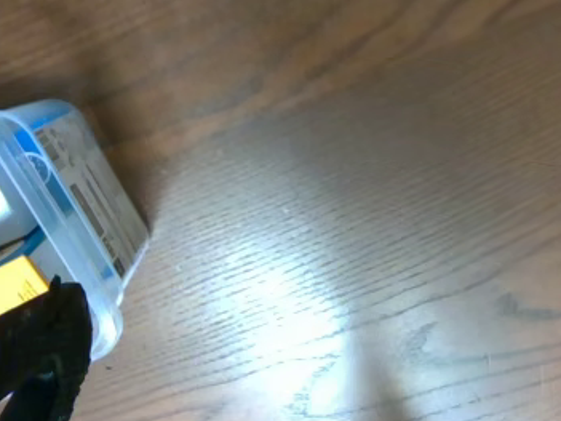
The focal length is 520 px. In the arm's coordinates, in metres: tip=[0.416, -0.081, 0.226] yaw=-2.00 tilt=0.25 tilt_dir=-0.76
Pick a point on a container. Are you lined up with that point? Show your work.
Container: pixel (47, 162)
Going straight down, the gripper lands at: (316, 120)
Gap right in the picture ≈ -0.134 m
Gap up in the picture ≈ -0.008 m
Picture right, in the arm's axes = (cos(yaw), sin(yaw)) = (cos(-2.00), sin(-2.00)) = (-0.416, -0.909)
Picture up, in the arm's axes = (-sin(yaw), cos(yaw)) = (0.909, -0.416)
Move = gap right * picture right + gap up * picture up = -0.134 * (-0.416, -0.909) + (-0.008) * (0.909, -0.416) = (0.048, 0.125) m
New position = tip + move = (0.416, -0.081) + (0.048, 0.125) = (0.464, 0.044) m
Length of the move = sqrt(0.048^2 + 0.125^2) = 0.134 m
Lined up (within 0.02 m)? 0.134 >= 0.02, so no
